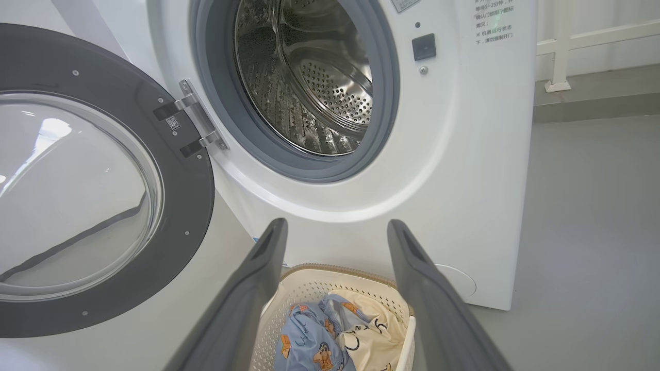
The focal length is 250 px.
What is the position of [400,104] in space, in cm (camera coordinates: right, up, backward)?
(8.7, 9.8, -30.3)

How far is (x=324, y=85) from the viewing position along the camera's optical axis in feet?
2.190

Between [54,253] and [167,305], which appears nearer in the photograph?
[54,253]

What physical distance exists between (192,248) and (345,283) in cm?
30.7

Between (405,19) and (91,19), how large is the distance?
20.46 inches

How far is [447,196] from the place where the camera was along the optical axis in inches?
13.09

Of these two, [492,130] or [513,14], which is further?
[492,130]

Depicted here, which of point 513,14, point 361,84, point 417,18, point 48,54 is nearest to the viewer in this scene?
point 513,14

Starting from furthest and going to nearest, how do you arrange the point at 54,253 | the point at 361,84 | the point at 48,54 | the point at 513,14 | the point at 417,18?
the point at 361,84, the point at 54,253, the point at 48,54, the point at 417,18, the point at 513,14

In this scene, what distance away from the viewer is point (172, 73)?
0.436 metres

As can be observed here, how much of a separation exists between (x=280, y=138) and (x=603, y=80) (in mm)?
1162

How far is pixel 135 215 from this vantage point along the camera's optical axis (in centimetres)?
43.2

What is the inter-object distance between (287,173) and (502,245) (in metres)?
0.355

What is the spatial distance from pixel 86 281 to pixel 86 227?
0.090 m

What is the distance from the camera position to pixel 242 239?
873 mm

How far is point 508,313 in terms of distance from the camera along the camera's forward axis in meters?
0.443

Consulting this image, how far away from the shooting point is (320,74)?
657mm

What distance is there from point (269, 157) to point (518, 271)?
1.759 ft

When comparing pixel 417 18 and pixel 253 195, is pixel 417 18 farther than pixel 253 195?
No

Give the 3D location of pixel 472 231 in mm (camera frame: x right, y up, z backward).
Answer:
(200, -62, -349)

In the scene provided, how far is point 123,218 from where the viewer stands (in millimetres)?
429

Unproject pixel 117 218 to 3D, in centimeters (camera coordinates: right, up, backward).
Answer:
(-35.8, -5.5, -42.5)

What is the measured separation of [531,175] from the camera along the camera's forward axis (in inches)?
27.12
